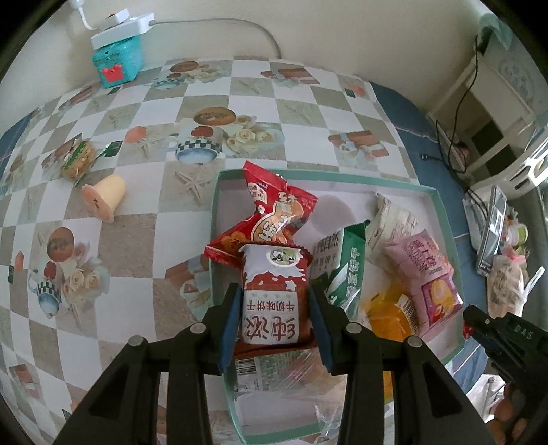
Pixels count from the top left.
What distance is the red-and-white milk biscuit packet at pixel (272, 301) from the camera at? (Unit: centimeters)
11.0 cm
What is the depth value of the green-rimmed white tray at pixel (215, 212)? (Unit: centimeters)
17.2 cm
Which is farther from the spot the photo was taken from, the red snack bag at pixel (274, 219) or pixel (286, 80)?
pixel (286, 80)
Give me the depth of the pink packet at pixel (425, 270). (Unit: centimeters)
14.5 cm
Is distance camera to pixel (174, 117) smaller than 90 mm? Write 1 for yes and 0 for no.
0
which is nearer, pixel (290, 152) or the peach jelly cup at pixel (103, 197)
the peach jelly cup at pixel (103, 197)
